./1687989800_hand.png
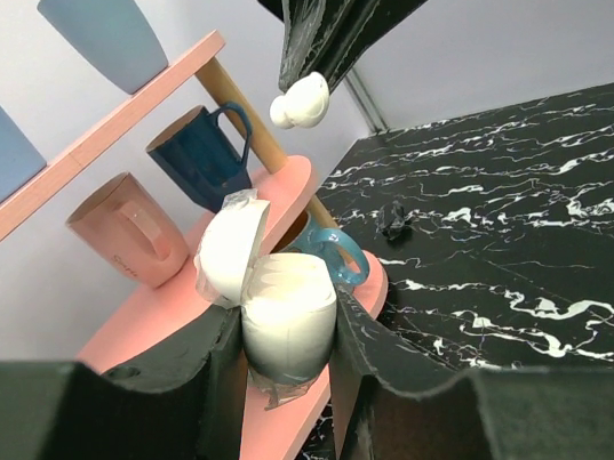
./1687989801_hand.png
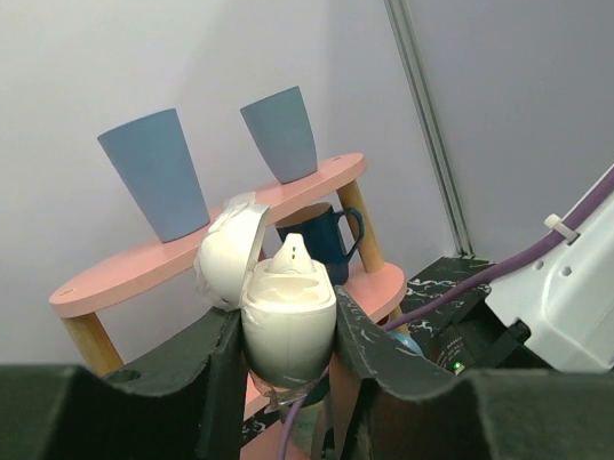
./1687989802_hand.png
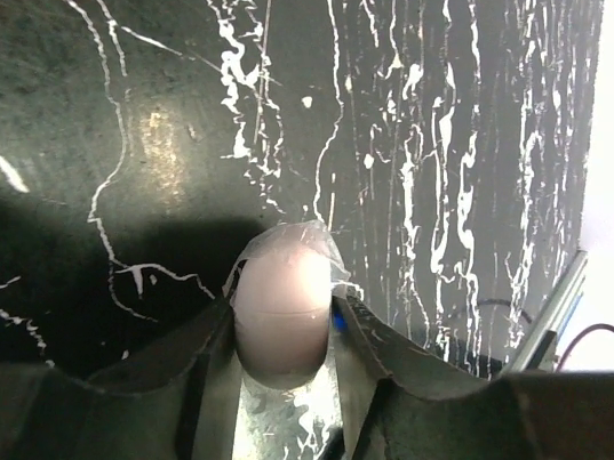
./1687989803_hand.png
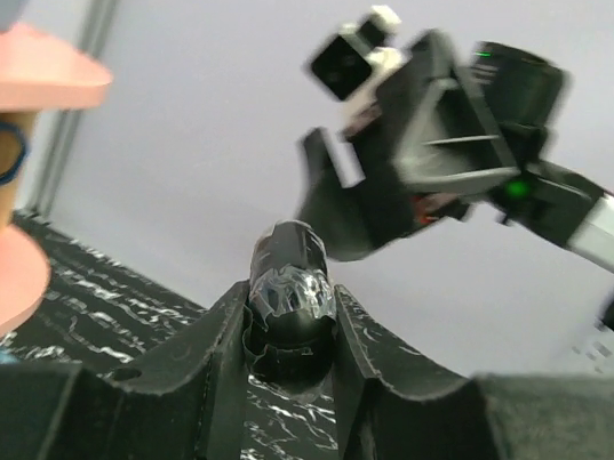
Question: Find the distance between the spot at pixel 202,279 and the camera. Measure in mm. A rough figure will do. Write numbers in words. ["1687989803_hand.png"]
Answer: Eight hundred forty-eight millimetres

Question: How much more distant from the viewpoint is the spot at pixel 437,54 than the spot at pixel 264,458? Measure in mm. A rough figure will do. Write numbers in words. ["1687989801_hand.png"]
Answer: Three hundred thirty-three millimetres

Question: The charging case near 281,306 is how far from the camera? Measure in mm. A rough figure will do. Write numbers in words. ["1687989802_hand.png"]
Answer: One hundred nineteen millimetres

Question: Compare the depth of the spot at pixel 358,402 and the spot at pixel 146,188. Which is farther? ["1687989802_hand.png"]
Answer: The spot at pixel 146,188

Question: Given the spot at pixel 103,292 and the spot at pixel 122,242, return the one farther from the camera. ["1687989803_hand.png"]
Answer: The spot at pixel 122,242

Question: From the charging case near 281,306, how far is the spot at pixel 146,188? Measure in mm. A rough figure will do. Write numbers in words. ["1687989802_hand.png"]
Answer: Forty-nine millimetres

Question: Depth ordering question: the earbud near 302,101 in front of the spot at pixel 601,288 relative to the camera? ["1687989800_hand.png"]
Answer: Yes

